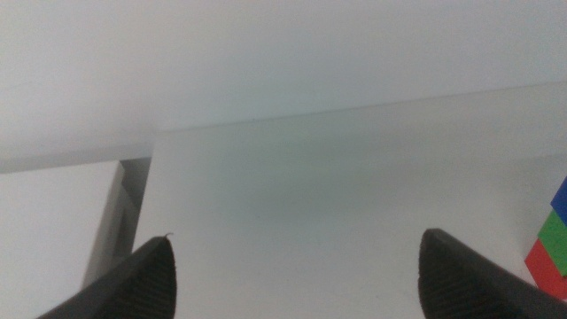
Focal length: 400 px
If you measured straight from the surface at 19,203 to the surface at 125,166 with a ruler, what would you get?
175 millimetres
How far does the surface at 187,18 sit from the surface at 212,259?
336 millimetres
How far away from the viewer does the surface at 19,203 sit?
622 millimetres
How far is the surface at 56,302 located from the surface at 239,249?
233 millimetres
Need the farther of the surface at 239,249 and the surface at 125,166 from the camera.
the surface at 125,166
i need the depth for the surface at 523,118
645 millimetres
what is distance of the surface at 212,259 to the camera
521 millimetres
